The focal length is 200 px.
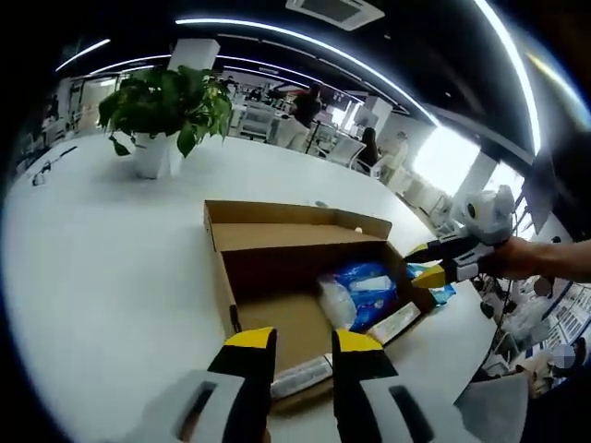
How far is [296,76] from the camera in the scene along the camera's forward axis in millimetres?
4293

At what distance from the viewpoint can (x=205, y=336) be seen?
0.609 feet

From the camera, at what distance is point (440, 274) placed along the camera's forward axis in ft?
0.654

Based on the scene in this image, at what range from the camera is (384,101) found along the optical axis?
410.0 centimetres

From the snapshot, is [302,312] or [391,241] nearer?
[302,312]

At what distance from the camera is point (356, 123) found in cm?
300.1

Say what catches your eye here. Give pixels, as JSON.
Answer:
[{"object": "brown cardboard box", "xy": [277, 235]}]

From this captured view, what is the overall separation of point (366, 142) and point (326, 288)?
2.906 meters

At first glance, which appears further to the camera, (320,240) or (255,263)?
(320,240)

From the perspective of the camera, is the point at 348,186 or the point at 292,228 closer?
the point at 292,228

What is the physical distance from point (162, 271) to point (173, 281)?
23mm

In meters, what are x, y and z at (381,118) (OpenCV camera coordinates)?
(2.252, -3.512, 4.524)

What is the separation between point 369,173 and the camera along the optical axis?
2681 mm

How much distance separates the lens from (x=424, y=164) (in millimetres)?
3960

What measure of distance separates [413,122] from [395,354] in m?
5.950

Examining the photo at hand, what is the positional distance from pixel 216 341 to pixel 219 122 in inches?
18.33

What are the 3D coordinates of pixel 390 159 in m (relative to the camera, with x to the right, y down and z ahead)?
(1.411, -1.321, 2.781)

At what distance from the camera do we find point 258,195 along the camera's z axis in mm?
470
